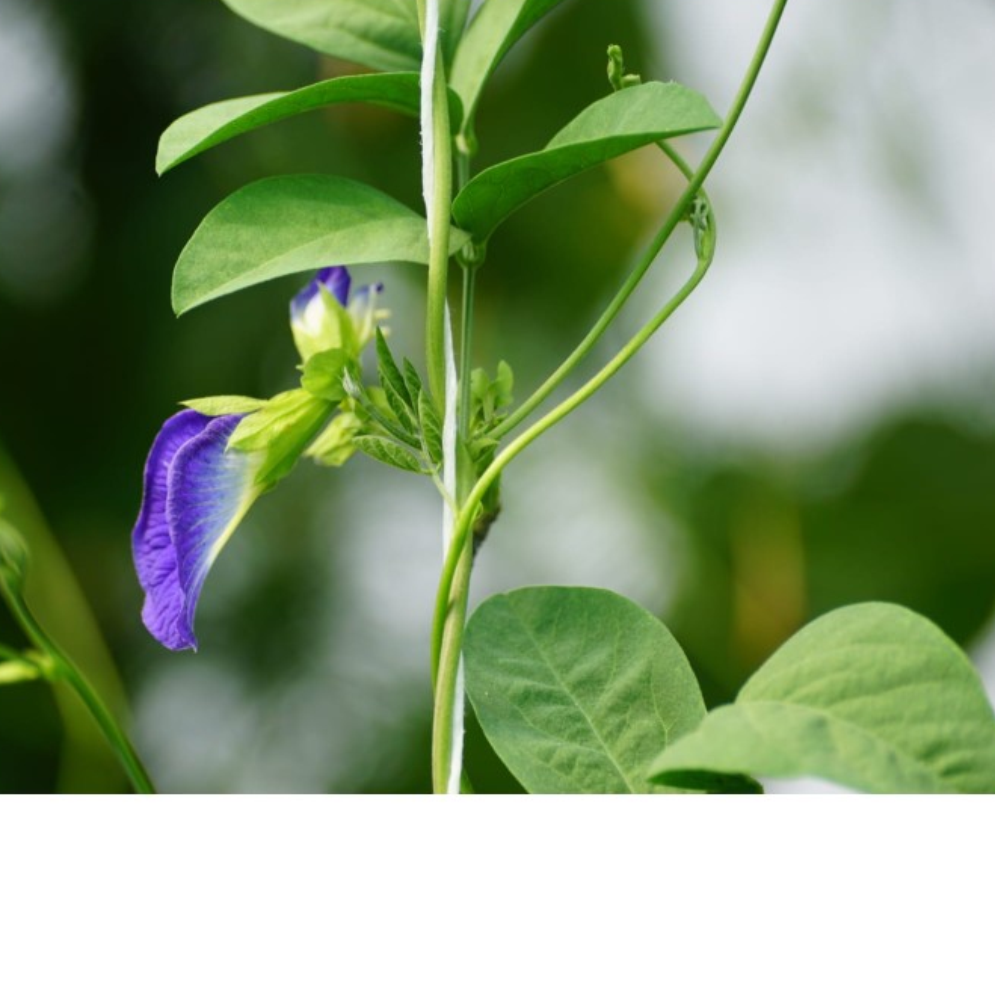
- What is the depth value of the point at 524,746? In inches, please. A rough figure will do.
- 13 inches from the camera.
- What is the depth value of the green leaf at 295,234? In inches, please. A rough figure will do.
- 13 inches from the camera.
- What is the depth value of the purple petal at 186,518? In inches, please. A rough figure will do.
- 13 inches from the camera.
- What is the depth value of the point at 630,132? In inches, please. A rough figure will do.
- 12 inches from the camera.
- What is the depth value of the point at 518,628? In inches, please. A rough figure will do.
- 13 inches from the camera.
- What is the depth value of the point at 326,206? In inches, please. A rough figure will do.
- 13 inches from the camera.
